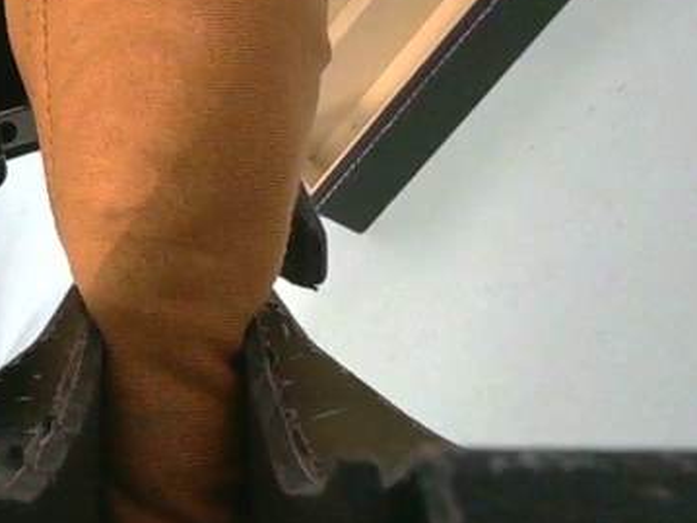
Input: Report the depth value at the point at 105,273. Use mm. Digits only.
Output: 108
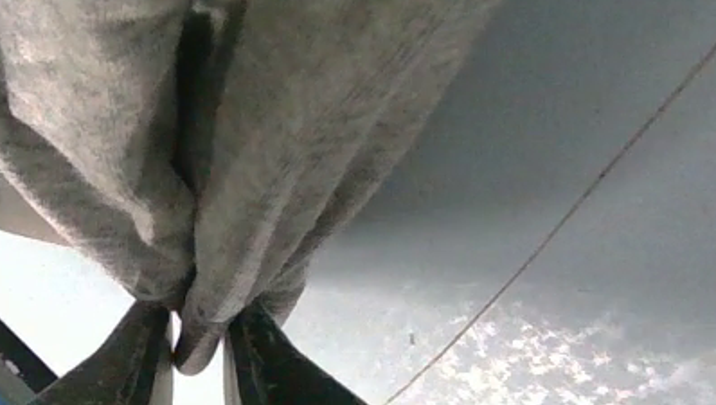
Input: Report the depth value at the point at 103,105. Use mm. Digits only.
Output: 83
